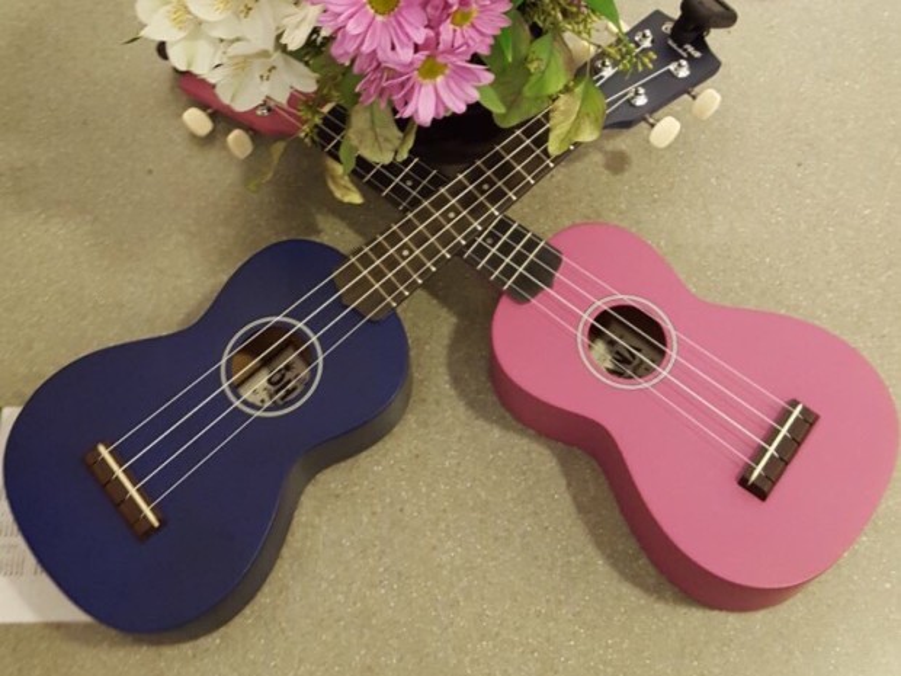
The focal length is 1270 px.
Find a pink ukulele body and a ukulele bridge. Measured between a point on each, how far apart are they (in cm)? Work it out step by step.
Pink ukulele body: pixel (699, 420), depth ~ 76.2 cm
Ukulele bridge: pixel (778, 449), depth ~ 75.0 cm
Difference across the image ~ 4.7 cm
Depth difference = 76.2 - 75.0 = 1.2 cm
Total distance = sqrt(difference across the image**2 + depth difference**2) = sqrt(4.7**2 + 1.2**2) = 4.9 cm
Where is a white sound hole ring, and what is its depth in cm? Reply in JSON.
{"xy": [295, 336], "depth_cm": 78.2}
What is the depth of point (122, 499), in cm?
73.5
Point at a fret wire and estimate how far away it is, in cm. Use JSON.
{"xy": [414, 250], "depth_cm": 79.0}
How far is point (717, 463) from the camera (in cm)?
75.3
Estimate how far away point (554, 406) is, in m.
0.77
